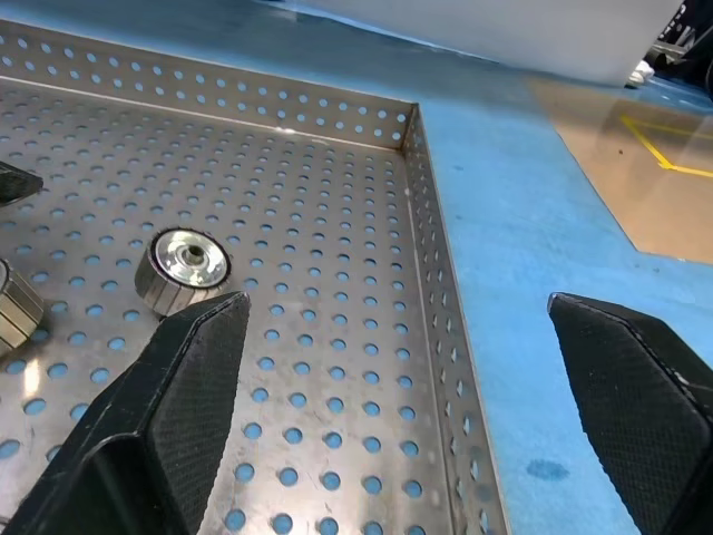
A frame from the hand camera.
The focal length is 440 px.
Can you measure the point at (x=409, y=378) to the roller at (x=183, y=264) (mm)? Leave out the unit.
104
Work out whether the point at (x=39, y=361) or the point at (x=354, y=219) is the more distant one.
point at (x=354, y=219)
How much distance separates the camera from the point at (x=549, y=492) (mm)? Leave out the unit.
162
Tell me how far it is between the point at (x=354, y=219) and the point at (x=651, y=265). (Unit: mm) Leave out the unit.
204
